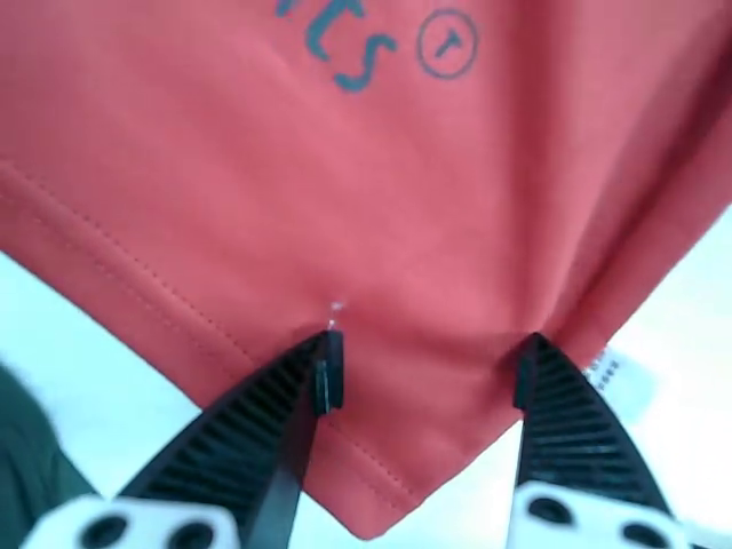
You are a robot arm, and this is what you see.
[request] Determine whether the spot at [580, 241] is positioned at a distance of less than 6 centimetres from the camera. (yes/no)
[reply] No.
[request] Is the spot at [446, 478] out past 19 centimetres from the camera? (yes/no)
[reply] No.
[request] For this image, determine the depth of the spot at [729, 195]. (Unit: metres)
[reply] 0.104 metres.
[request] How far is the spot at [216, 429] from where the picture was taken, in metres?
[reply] 0.093 metres.
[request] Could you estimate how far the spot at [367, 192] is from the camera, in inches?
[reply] 4.2 inches.
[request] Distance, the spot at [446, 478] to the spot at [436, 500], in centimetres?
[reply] 1.6 centimetres.
